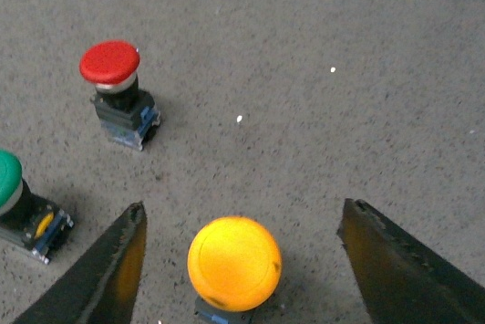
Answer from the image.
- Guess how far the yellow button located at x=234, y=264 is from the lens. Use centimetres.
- The camera is 14.6 cm from the yellow button located at x=234, y=264.
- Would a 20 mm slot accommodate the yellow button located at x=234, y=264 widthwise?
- No.
